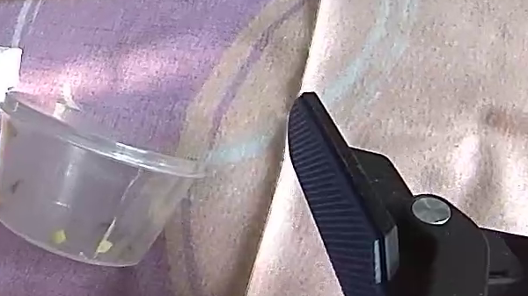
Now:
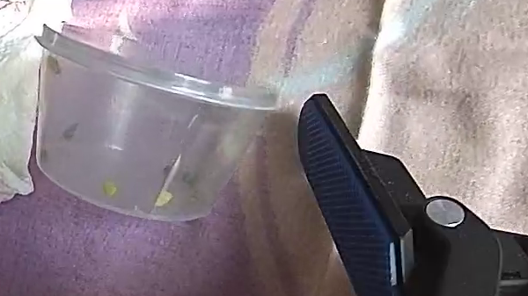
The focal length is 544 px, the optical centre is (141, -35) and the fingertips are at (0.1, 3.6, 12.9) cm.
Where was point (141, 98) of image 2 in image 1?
[83, 160]
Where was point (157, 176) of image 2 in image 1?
[97, 229]
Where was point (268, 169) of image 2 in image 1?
[193, 228]
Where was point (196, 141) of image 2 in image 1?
[132, 201]
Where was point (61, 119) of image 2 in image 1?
[10, 174]
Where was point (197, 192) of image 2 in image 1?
[131, 244]
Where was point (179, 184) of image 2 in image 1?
[116, 236]
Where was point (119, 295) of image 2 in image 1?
out of view
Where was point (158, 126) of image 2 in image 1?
[97, 186]
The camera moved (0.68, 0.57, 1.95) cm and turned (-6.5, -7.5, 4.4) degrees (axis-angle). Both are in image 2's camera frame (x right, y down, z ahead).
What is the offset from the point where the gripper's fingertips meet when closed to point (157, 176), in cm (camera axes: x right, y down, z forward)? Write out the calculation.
Same point in image 1: (97, 229)
Lens distortion: too large to triangulate
Depth ≈ 11.5 cm
Right of the camera ≈ 0.4 cm
Down from the camera ≈ 4.7 cm
From the fingertips = (right, down, depth) - fingertips = (0.4, 4.7, 11.5) - (0.1, 3.6, 12.9) = (0.3, 1.1, -1.4) cm
Between the fingers? yes
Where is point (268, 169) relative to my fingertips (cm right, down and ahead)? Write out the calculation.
Same point in image 1: (193, 228)
Lens distortion: too large to triangulate
Depth ≈ 12.0 cm
Right of the camera ≈ 3.0 cm
Down from the camera ≈ 4.9 cm
From the fingertips = (right, down, depth) - fingertips = (3.0, 4.9, 12.0) - (0.1, 3.6, 12.9) = (2.9, 1.3, -0.9) cm
Between the fingers? maybe
